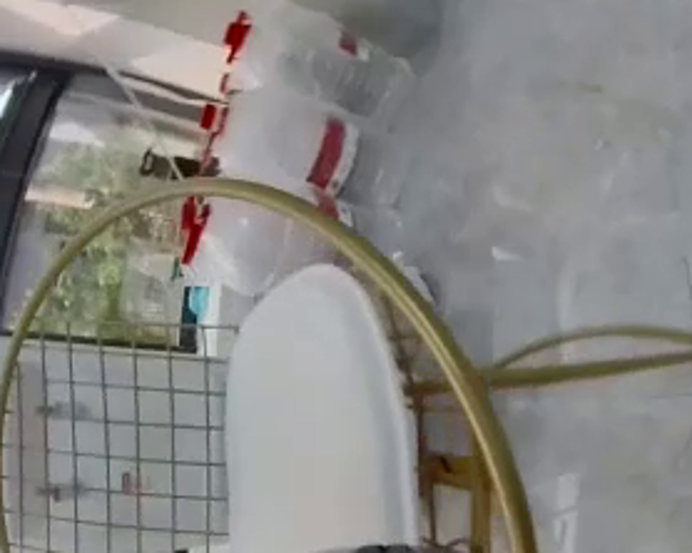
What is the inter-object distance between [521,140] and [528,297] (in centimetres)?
31.9

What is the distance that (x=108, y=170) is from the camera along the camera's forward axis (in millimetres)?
1341

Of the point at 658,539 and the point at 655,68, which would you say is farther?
the point at 655,68

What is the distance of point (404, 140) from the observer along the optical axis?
1.022 m

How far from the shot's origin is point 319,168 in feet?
2.928

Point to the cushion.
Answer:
(322, 424)

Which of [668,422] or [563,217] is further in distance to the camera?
[563,217]

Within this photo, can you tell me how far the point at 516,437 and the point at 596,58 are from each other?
0.707 metres

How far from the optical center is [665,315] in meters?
0.411

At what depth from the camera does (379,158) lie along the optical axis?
1.017 metres

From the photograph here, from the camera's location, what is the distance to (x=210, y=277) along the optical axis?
0.802 metres

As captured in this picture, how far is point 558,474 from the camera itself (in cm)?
47.3

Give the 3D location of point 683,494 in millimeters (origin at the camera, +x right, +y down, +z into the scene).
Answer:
(440, 259, 317)

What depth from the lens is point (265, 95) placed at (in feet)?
2.855

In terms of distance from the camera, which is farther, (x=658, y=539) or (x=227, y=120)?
(x=227, y=120)

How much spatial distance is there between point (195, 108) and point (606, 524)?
164.0cm

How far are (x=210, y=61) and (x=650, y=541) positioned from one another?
5.126 feet

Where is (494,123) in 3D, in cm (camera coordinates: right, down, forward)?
(30.4, -33.6, 76.7)
